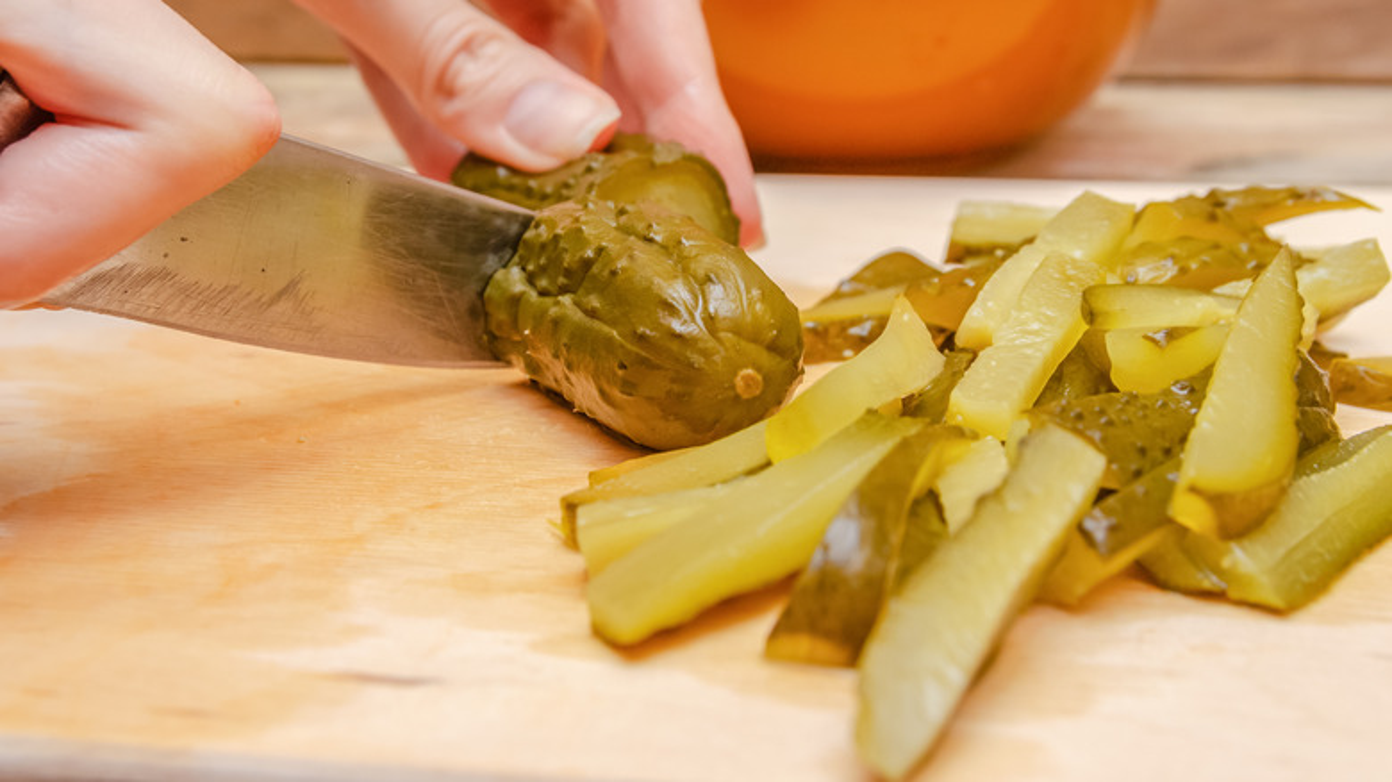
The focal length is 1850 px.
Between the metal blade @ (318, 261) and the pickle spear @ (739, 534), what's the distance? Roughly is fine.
0.08 meters
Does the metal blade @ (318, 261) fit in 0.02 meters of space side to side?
no
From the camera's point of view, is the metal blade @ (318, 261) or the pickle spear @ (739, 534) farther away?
the metal blade
